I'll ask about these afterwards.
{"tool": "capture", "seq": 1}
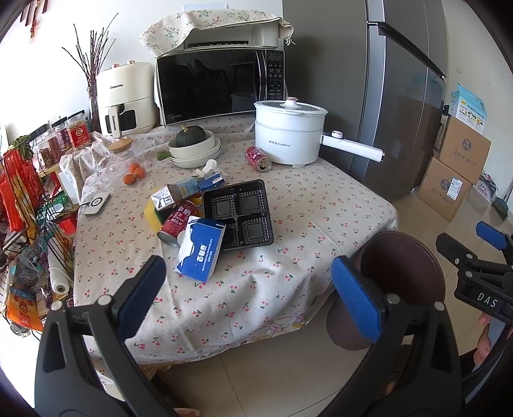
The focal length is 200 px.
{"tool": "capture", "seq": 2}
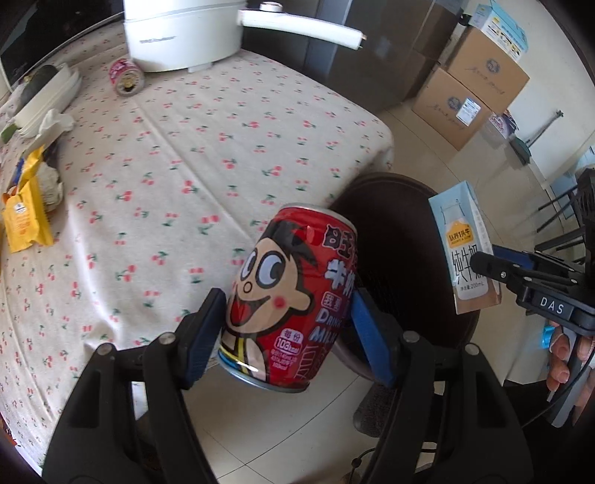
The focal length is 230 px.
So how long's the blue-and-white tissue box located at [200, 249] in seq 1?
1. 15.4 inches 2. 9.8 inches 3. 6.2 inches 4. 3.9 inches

4

